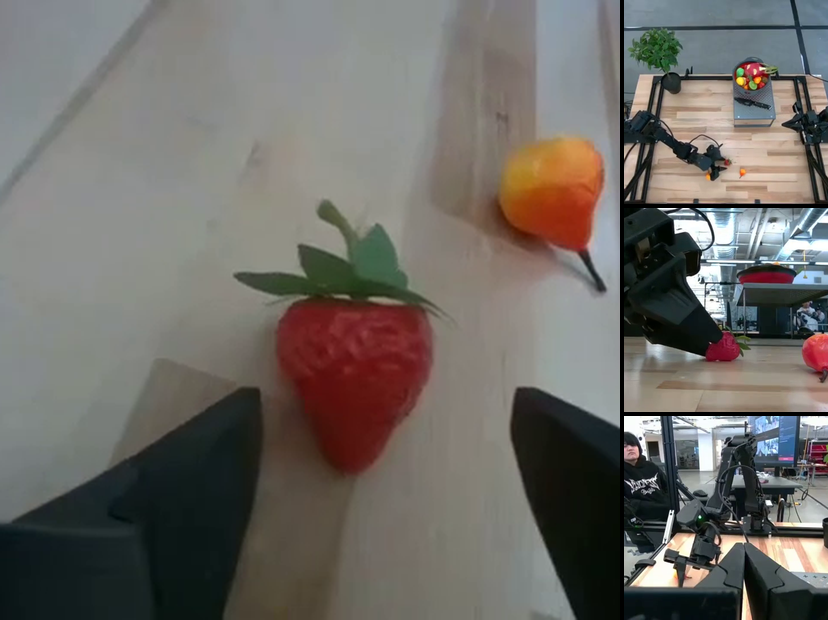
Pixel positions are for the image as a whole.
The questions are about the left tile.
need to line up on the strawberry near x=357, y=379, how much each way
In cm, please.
left 0.8, up 1.0

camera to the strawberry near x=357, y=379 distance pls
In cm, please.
10.0

